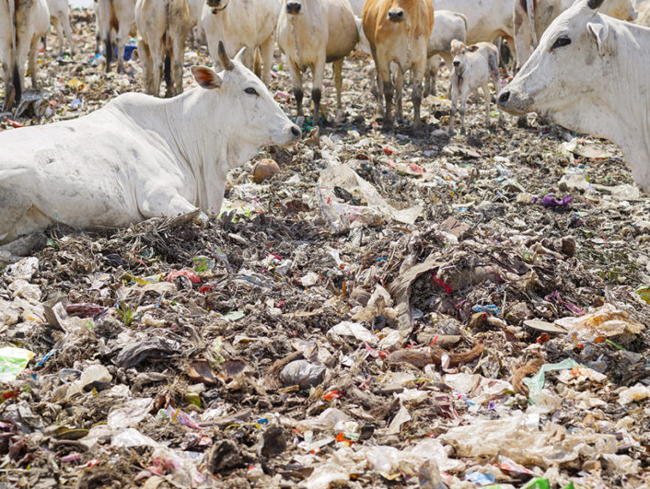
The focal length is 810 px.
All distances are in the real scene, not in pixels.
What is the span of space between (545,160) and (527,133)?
1.94 meters

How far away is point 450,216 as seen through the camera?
7.30m

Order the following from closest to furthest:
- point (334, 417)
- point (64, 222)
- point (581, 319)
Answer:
point (334, 417)
point (581, 319)
point (64, 222)

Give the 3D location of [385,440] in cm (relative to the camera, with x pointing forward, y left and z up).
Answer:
(373, -28, -89)

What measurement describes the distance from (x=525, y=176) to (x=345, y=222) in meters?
3.02

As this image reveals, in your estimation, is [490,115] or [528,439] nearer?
[528,439]

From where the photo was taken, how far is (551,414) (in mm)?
3918

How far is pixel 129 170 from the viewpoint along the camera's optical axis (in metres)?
6.40

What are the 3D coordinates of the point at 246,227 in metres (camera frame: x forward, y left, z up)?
(6.89, 0.66, 0.15)

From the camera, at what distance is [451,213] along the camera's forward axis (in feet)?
24.6

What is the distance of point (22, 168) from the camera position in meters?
5.75

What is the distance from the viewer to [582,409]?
13.1 ft

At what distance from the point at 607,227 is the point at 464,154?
345 centimetres

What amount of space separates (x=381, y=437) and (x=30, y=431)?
155 centimetres

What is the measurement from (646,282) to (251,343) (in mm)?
2954

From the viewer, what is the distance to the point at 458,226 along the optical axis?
20.1ft

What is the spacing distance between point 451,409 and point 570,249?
2409mm

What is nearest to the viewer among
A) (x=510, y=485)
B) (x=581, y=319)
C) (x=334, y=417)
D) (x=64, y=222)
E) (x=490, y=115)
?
(x=510, y=485)

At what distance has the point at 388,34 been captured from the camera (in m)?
12.1

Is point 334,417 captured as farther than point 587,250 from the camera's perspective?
No

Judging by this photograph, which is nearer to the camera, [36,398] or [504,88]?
[36,398]

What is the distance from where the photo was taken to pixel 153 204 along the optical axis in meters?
6.38

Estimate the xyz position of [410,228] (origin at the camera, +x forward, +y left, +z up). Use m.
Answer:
(6.64, -0.70, 0.13)
